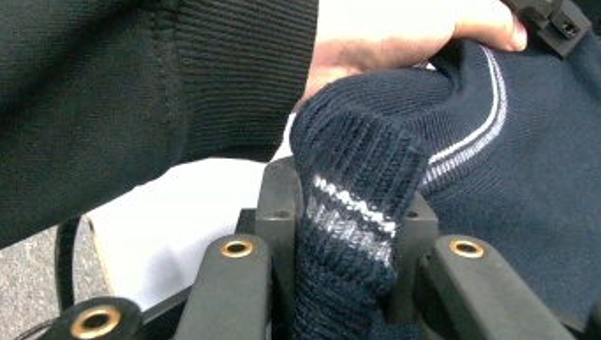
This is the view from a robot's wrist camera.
What's the straight distance from the point at (x=64, y=87) over to the point at (x=305, y=284)?
(a) 8 cm (b) 16 cm
Answer:
a
So how far is the point at (x=360, y=157) from the point at (x=141, y=106)?
(a) 3 cm (b) 4 cm (c) 7 cm
Answer:
c
If you measured from the camera, how much farther would the point at (x=466, y=43) be than the point at (x=64, y=87)?
(a) 4 cm (b) 41 cm (c) 9 cm (d) 19 cm
Answer:
c
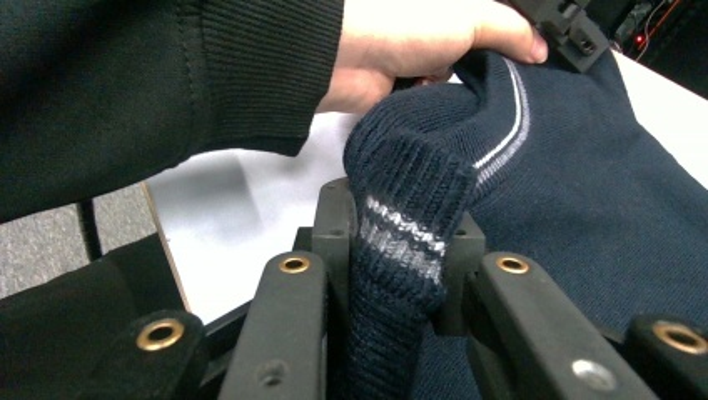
What's the straight distance from the point at (x=687, y=280) over to the point at (x=251, y=127)?
(a) 39 cm (b) 24 cm
Answer:
b
So how far is the point at (x=154, y=102) from the point at (x=241, y=144)? No need to be exact.
Answer:
4 cm
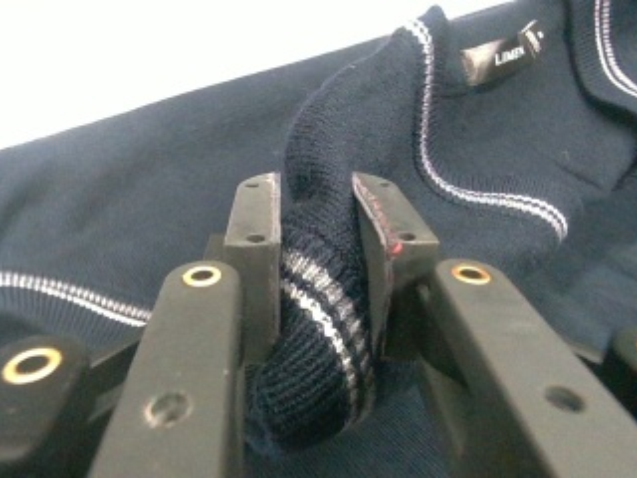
What's the straight distance from the point at (x=60, y=98) over to the point at (x=259, y=28)?
(a) 8 cm (b) 17 cm (c) 12 cm
Answer:
b
So how far is the point at (x=313, y=46) from the point at (x=158, y=60)?
(a) 6 cm (b) 12 cm
Answer:
b
